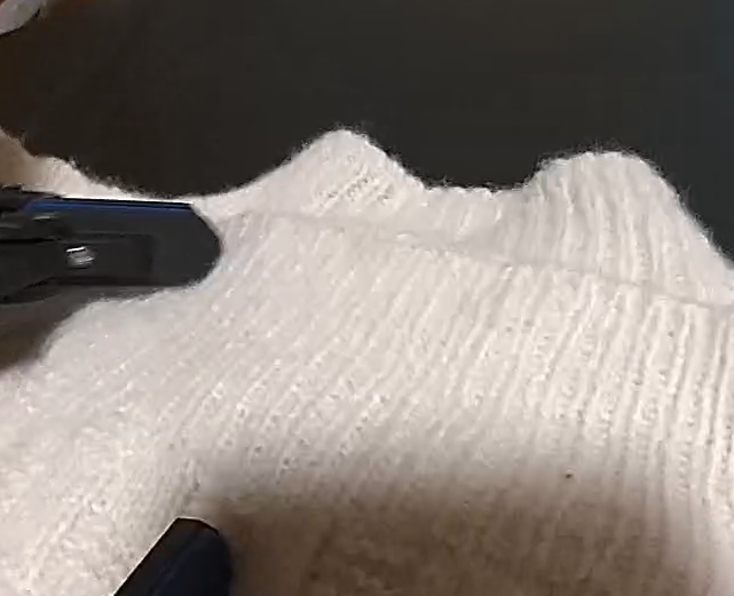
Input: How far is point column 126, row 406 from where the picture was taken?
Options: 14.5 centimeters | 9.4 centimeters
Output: 14.5 centimeters
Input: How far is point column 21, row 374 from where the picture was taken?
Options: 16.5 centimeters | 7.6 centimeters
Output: 16.5 centimeters
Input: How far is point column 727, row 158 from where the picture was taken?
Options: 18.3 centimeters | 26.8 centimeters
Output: 18.3 centimeters
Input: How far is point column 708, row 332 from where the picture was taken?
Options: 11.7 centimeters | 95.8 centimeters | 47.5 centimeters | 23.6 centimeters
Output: 11.7 centimeters
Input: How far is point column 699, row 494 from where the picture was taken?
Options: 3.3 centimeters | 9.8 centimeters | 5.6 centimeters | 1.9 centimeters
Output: 9.8 centimeters
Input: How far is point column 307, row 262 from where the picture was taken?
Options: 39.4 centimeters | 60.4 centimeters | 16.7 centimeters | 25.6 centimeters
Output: 16.7 centimeters
